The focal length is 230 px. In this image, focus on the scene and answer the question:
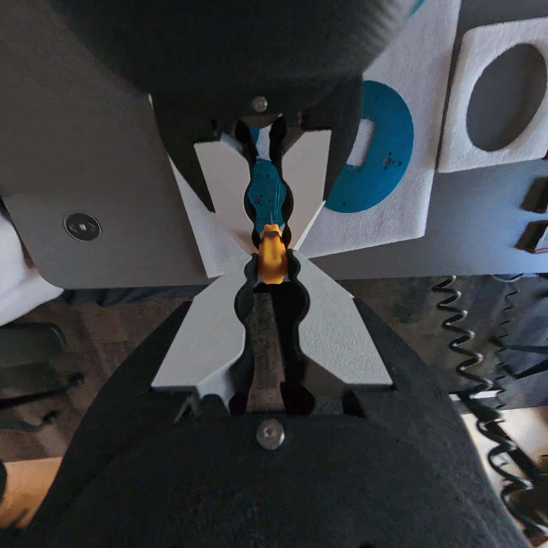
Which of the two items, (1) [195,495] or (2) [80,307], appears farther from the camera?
(2) [80,307]

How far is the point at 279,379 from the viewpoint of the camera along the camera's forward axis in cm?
142.2

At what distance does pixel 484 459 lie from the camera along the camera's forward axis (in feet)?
6.865

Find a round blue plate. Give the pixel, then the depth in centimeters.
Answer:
[382,166], 24.7 centimeters

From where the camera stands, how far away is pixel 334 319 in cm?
8.5

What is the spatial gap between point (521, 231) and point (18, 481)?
296.3 centimetres

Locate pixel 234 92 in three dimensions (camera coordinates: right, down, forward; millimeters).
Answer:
(-16, -74, 93)

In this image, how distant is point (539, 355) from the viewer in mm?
1543

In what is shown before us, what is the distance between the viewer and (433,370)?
152.3 cm

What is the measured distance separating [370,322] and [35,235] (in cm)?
33.7

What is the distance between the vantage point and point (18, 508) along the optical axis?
5.919ft

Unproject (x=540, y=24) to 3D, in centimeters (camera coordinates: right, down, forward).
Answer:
(23.4, -21.9, 20.1)

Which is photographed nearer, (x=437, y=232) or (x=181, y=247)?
(x=181, y=247)

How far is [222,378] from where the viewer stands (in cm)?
6.7

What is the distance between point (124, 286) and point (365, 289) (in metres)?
1.108

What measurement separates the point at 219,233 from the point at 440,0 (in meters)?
0.283

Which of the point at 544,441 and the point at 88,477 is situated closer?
the point at 88,477

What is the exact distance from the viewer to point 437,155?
0.256 metres
